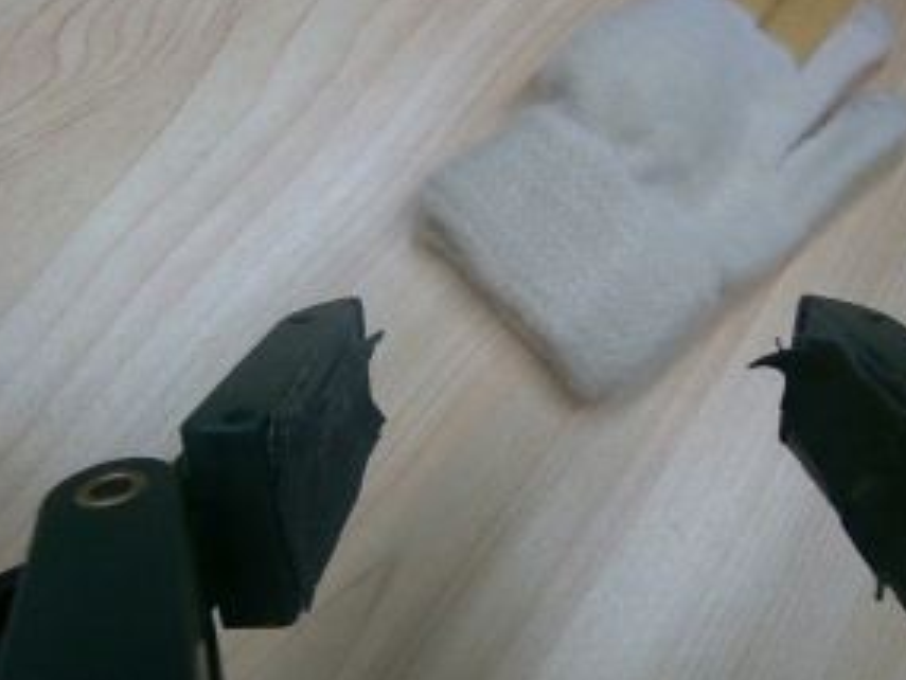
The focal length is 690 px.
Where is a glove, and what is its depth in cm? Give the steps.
Position in the image: (653, 185)
Endpoints: (573, 40), (782, 258)
Span in the image = √((782 - 573)² + (258 - 40)²) = 302 px
True span ≈ 8.7 cm
Depth = focal length · true span / span in the image = 690 · 8.7 / 302 = 19.9 cm
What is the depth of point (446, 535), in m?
0.164
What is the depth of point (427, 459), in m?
0.169
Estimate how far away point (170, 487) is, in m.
0.071
